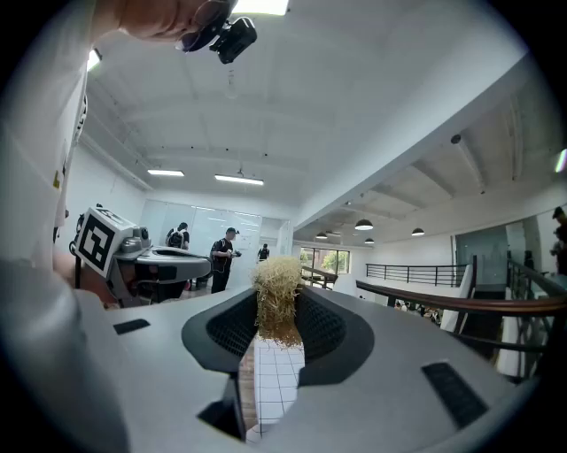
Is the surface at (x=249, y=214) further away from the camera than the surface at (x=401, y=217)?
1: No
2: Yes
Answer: 1
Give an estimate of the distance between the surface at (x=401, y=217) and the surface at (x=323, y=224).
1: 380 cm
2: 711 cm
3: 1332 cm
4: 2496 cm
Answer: 1
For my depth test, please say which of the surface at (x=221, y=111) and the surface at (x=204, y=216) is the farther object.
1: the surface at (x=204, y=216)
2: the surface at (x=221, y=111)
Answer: 1
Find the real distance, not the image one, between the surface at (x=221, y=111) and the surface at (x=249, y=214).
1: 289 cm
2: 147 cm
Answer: 1
